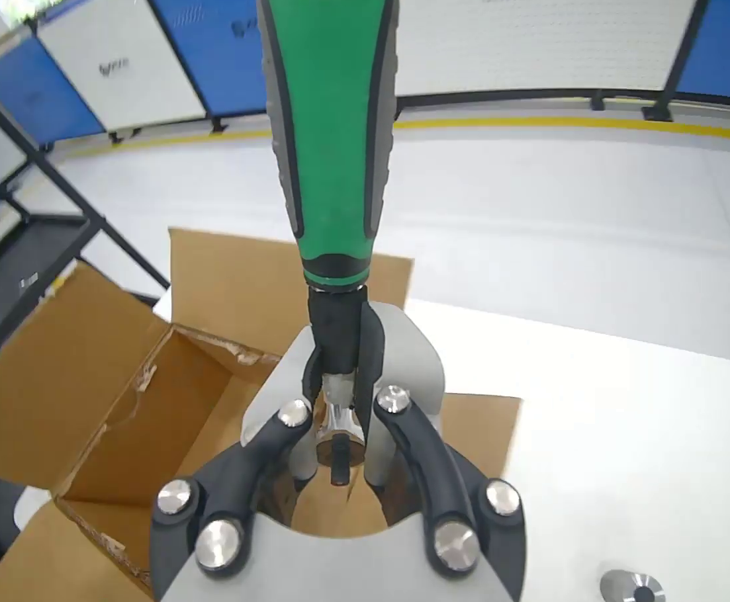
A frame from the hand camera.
Question: How far from the camera would you say the point at [149, 251] is, in inches?
Answer: About 72.3 inches

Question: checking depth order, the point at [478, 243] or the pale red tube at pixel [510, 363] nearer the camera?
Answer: Not in the image

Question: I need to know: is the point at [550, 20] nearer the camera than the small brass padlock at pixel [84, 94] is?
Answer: Small brass padlock not found

Question: Can you see whether the point at [63, 216] or the screwdriver at pixel [328, 129] is farther from the camera?
Answer: The point at [63, 216]

Question: How far away does the point at [455, 419] sit from the point where this was shot, in inches?
Answer: About 8.7 inches

